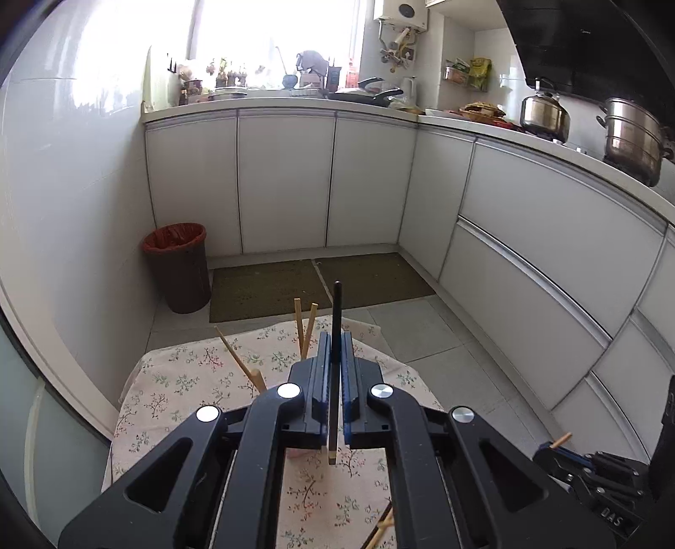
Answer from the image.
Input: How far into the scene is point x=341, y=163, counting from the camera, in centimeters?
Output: Point x=341, y=163 has a depth from the camera of 107.2 centimeters.
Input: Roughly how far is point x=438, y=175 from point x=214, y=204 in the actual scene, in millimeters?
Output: Going straight from point x=438, y=175 to point x=214, y=204 covers 969 millimeters.
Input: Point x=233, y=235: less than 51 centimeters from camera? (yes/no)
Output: no
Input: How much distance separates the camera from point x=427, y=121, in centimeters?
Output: Point x=427, y=121 lies at roughly 96.2 centimeters from the camera.
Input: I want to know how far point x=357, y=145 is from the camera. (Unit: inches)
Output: The distance between the lens and point x=357, y=145 is 41.0 inches.
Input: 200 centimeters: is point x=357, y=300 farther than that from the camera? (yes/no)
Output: no
